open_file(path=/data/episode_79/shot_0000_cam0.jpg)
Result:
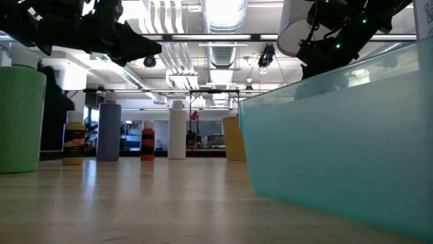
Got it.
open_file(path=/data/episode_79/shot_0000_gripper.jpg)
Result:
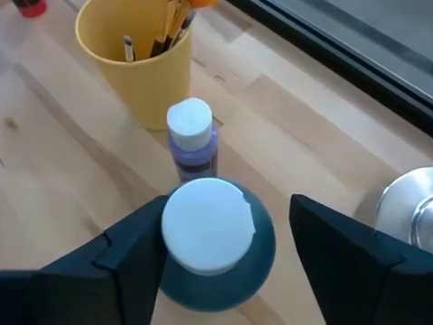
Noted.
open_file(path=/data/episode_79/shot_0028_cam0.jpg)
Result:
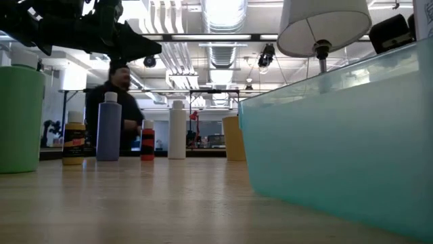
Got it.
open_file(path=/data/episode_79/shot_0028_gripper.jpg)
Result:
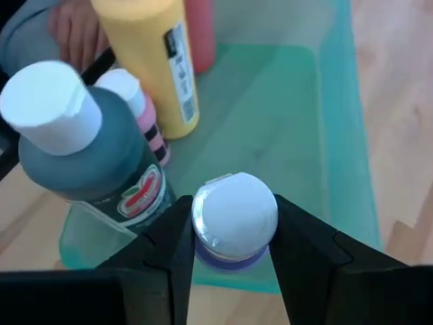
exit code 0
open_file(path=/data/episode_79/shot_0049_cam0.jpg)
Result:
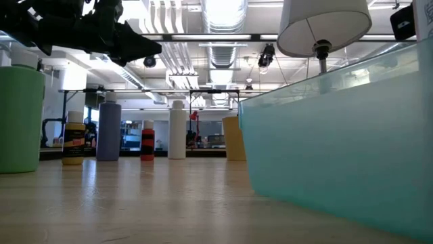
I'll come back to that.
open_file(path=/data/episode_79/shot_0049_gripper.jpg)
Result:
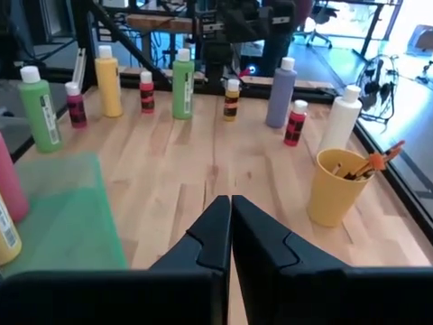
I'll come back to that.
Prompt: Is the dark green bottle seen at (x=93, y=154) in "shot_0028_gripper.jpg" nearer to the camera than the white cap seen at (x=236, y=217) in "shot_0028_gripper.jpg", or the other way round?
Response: The nearer one is the white cap.

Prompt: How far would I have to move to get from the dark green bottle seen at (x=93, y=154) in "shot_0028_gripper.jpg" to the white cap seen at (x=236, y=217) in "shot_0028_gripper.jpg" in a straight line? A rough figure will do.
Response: Straight line: 60 mm.

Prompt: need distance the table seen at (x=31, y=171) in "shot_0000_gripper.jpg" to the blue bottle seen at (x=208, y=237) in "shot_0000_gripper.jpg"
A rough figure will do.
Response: 250 mm or so.

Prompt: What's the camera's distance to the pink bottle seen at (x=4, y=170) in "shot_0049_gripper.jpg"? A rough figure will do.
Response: Estimated at 384 mm.

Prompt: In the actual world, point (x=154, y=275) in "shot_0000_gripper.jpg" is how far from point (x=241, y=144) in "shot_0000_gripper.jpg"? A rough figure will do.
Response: About 203 mm, straight-line.

